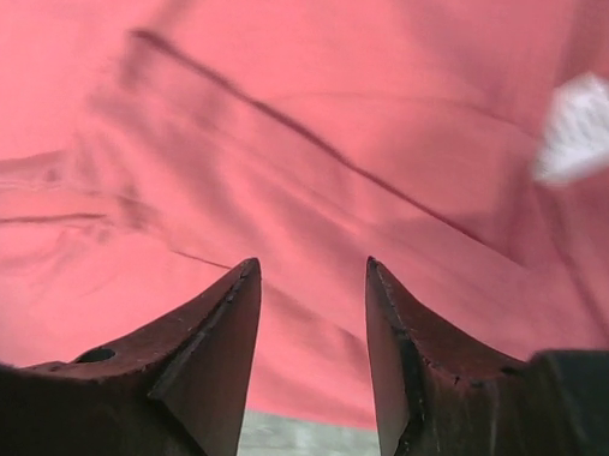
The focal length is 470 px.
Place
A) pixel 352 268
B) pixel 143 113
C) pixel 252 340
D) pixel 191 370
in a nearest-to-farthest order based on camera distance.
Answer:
pixel 191 370 → pixel 252 340 → pixel 352 268 → pixel 143 113

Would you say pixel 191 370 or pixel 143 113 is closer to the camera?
pixel 191 370

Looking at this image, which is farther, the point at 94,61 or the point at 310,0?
the point at 94,61

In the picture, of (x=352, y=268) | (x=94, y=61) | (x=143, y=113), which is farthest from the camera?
(x=94, y=61)

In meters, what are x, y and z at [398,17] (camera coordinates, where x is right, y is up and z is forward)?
(0.031, 0.069, 0.151)

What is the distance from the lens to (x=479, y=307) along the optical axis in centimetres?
17.4

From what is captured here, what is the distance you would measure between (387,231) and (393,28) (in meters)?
0.073

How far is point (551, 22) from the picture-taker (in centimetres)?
14.2

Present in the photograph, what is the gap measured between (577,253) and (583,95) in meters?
0.056

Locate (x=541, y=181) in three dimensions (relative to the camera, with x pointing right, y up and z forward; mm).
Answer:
(84, 16, 164)

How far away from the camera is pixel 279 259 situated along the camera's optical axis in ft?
0.670

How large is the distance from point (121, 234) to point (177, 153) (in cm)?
8.9

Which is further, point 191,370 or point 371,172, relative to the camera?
point 371,172

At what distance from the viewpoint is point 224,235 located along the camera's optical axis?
214 millimetres

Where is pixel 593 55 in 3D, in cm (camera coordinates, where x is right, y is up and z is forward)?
(9.2, 5.5, 14.3)

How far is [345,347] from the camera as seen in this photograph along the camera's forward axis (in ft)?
0.708

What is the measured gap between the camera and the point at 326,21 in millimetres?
170

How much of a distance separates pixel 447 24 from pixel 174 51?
128 millimetres

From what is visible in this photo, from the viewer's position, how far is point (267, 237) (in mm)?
205

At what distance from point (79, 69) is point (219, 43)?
10.3 cm

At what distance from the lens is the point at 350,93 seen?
0.567 feet

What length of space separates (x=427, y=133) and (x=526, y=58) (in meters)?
0.040

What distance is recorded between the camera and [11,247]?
1.121 feet
